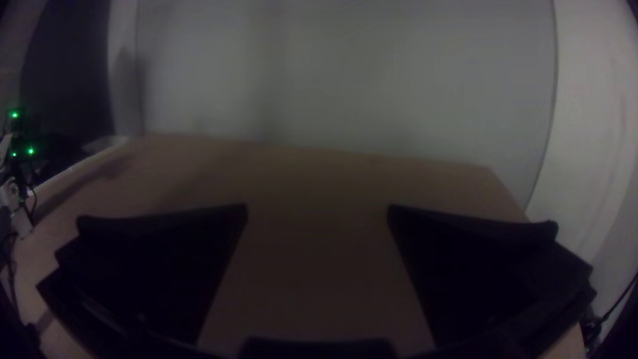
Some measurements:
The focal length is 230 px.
**Question:** Not the pixel distance, the real one: how far is pixel (248, 32) from pixel (182, 189)? Round it.
**Answer:** Approximately 55 centimeters.

**Question:** I'm trying to figure out how much farther back pixel (326, 128) is than pixel (430, 173). Any idea? Round it.
**Answer:** Approximately 25 centimeters.

**Question:** Is pixel (182, 189) at a shallower depth than pixel (139, 102)? True or false?
**Answer:** True.

**Question:** How far is it from pixel (139, 102) over to pixel (143, 56)? Round it.
**Answer:** Approximately 27 centimeters.

**Question:** Say the depth of pixel (377, 280). Round it.
**Answer:** Approximately 21 centimeters.

**Question:** Determine whether pixel (248, 32) is located at a distance greater than 100 centimeters from the camera. True or false?
**Answer:** False.

